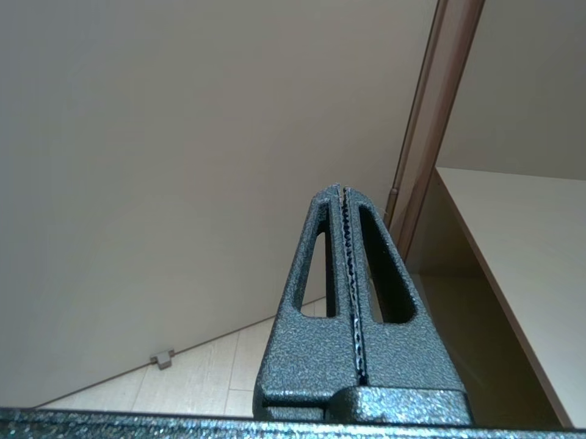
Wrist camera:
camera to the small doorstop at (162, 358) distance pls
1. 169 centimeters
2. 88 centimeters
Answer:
2
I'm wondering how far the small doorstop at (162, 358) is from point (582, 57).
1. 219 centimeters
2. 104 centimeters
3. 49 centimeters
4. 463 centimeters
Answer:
2
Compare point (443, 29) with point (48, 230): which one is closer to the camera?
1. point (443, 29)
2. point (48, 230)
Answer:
2
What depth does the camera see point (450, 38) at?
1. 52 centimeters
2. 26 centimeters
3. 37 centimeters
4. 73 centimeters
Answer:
4
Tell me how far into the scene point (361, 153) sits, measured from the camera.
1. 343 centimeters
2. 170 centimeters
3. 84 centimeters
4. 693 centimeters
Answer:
3
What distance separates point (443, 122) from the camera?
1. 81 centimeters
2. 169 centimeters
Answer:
1
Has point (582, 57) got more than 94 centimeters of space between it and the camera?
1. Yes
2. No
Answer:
2
